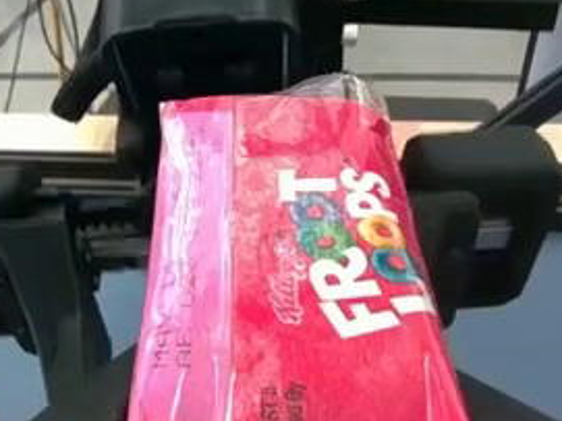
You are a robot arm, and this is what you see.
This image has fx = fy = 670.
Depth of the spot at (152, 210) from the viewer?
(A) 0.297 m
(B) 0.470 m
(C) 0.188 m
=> (C)
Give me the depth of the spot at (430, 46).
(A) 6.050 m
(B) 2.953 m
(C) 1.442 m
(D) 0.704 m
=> (B)
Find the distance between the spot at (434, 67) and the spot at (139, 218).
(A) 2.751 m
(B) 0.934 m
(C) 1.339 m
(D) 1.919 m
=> (A)
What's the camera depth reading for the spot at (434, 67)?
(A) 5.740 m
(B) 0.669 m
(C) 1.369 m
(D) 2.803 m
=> (D)
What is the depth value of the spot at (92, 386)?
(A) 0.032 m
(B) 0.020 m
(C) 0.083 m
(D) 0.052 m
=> (C)
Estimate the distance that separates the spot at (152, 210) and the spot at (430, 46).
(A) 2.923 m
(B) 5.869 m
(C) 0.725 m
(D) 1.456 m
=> (A)
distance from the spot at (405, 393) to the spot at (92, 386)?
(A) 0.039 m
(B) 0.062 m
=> (A)
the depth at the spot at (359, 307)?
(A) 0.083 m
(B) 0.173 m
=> (A)
